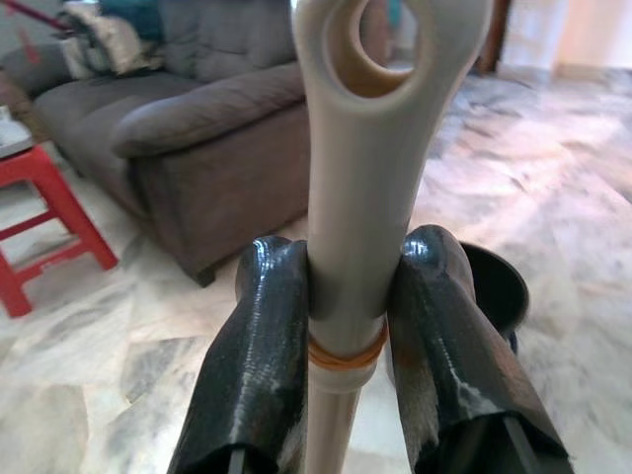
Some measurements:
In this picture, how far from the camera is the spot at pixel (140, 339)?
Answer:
108.1 cm.
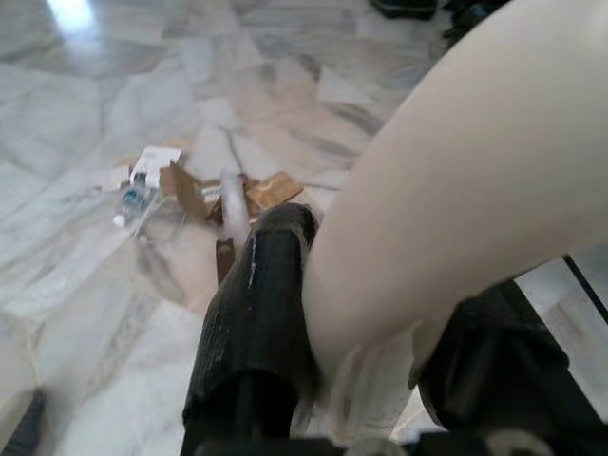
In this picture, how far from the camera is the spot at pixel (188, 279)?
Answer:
88.7 cm.
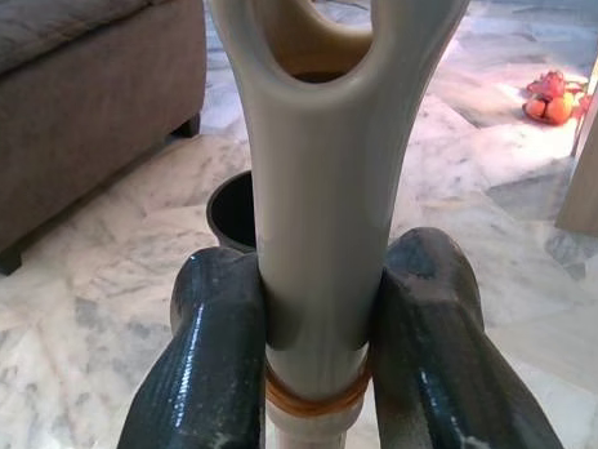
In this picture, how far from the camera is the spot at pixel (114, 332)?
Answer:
109.1 cm.
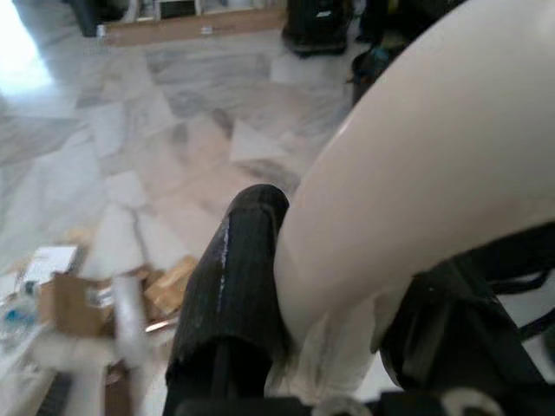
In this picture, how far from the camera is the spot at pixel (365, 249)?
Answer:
7.5 cm.
